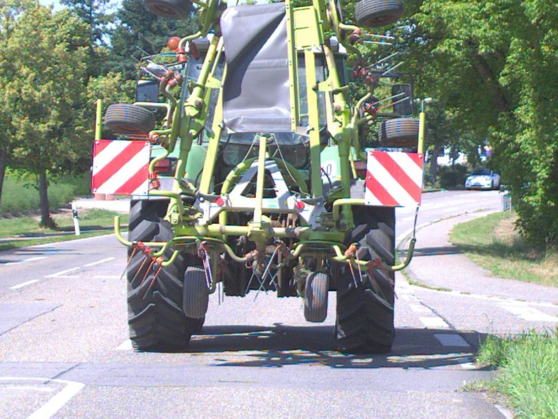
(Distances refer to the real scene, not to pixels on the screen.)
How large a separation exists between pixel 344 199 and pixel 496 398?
235 centimetres

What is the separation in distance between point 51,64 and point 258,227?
6094cm

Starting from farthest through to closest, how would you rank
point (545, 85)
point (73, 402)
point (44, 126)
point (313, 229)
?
point (44, 126), point (545, 85), point (313, 229), point (73, 402)

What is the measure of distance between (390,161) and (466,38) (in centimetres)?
3210

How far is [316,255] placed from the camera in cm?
1634

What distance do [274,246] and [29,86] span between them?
191 ft

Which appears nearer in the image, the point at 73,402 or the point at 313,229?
the point at 73,402

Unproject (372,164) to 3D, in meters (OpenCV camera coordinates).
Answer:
(0.76, -0.37, 17.42)

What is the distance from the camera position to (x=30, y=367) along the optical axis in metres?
17.1

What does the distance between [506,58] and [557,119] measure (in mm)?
6950

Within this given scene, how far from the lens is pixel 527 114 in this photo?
161ft

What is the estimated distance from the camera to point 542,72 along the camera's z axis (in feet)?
143

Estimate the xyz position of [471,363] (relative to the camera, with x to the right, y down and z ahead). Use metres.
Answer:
(1.61, 1.27, 17.78)

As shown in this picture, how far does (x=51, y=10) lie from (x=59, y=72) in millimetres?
2721

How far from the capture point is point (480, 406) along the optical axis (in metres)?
14.5

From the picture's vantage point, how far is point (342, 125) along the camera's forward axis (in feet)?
54.3

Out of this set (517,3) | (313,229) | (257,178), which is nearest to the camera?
(257,178)

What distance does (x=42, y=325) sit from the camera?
73.4 ft

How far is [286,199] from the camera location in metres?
16.4

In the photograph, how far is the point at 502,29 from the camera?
40432 mm

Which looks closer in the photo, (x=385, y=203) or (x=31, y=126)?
(x=385, y=203)

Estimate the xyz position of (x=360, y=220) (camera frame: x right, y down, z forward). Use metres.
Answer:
(0.62, 0.08, 16.36)

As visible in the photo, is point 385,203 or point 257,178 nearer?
point 385,203
